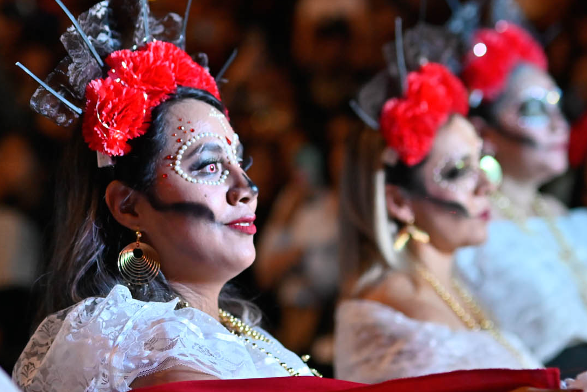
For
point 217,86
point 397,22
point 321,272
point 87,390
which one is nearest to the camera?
point 87,390

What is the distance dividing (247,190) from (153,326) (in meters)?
0.38

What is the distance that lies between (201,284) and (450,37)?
1602mm

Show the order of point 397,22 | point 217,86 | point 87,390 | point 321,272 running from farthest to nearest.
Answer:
point 321,272 → point 397,22 → point 217,86 → point 87,390

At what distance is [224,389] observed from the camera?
210 cm

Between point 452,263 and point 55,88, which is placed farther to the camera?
point 452,263

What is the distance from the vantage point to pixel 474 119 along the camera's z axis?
3.91 meters

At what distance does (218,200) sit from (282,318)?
334cm

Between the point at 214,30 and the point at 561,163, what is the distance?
11.2 ft

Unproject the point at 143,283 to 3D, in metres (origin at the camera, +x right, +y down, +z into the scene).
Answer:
(-0.33, 0.19, 2.38)

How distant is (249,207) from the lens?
93.9 inches

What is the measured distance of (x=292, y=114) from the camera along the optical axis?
6418 millimetres

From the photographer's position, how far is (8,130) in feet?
19.4

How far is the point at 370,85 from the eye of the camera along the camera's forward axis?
3.34 meters

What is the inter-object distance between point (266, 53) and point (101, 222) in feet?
15.0

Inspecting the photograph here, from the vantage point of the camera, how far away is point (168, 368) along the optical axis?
84.3 inches

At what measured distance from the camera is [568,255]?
399cm

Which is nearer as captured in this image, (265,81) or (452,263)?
(452,263)

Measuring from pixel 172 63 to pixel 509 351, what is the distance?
1304 mm

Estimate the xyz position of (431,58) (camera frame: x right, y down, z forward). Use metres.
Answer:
(0.44, -0.44, 3.56)

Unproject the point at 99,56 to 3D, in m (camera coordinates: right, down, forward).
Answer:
(-0.44, -0.31, 2.49)

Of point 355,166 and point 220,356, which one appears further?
point 355,166

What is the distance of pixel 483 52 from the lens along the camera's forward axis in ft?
12.6
